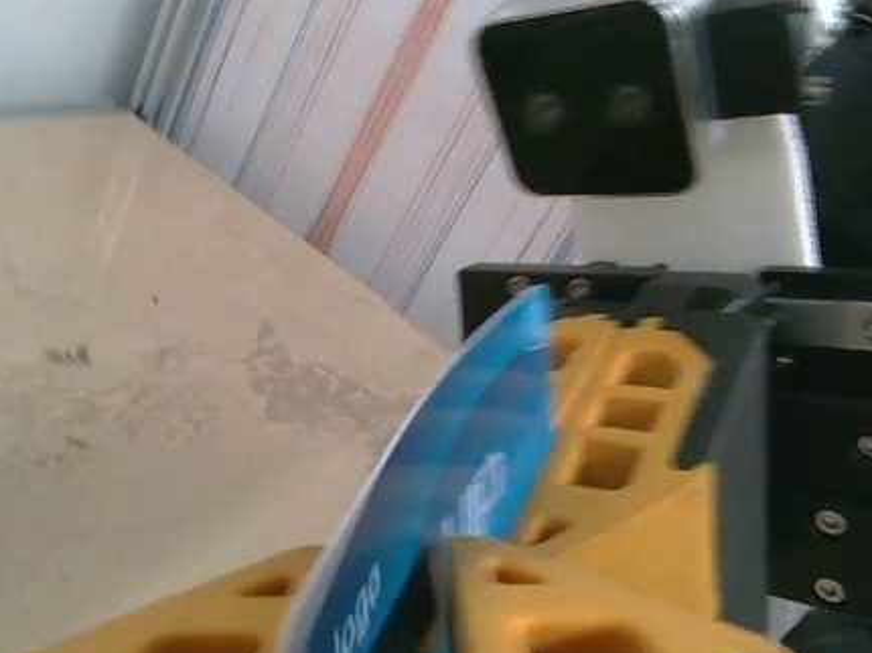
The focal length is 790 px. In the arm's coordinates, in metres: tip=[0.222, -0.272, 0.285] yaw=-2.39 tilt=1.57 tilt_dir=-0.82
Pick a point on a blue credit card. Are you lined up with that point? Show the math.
Blue credit card: at (461, 467)
Going straight down, the gripper lands: below the image
Error right in the image ~ 0.005 m
Error up in the image ~ 0.011 m
Image right, in the arm's axes = (cos(yaw), sin(yaw)) = (cos(-2.39), sin(-2.39)) = (-0.731, -0.683)
Image up, in the arm's axes = (-sin(yaw), cos(yaw)) = (0.683, -0.731)
Move = error right * image right + error up * image up = 0.005 * (-0.731, -0.683) + 0.011 * (0.683, -0.731) = (0.004, -0.011) m
Target = tip + move = (0.222, -0.272) + (0.004, -0.011) = (0.226, -0.283) m
Length of the move = sqrt(0.004**2 + (-0.011)**2) = 0.012 m
Lined up (within 0.02 m)? 0.012 < 0.02, so yes
